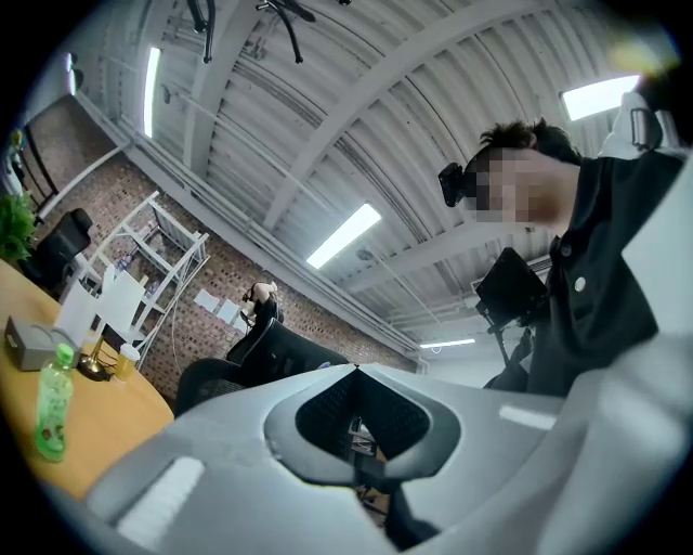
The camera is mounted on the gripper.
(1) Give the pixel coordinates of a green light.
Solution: Not in view
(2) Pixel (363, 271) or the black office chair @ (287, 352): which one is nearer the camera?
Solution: The black office chair @ (287, 352)
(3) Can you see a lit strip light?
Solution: Yes
